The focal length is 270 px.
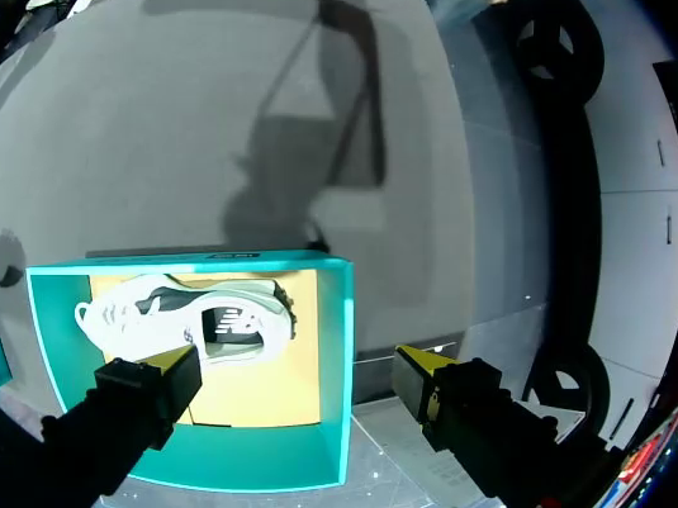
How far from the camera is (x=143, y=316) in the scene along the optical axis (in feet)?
0.770

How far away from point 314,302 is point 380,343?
13.0 centimetres

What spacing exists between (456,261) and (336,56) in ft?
1.307

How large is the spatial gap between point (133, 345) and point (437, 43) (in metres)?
0.729

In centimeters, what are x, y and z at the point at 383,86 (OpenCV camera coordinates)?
(8.0, -27.4, 37.8)

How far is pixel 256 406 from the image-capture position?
0.352 metres

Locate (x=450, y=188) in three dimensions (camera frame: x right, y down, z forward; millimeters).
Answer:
(191, -110, 420)

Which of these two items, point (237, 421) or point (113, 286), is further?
point (237, 421)

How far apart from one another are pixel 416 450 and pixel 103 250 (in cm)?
49.4

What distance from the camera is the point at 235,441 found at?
1.023 feet

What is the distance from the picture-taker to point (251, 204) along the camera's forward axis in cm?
34.1

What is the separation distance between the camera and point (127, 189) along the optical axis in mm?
291

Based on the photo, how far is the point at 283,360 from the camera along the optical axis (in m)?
0.360

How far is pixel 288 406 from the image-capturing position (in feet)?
1.197

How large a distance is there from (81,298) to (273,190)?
0.334m

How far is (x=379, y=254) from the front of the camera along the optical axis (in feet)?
1.285

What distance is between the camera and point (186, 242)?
32.1 centimetres

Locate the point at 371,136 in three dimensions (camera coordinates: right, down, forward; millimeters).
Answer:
(53, -178, 378)

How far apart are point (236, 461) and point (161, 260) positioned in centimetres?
29.2

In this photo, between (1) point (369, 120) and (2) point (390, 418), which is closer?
(2) point (390, 418)
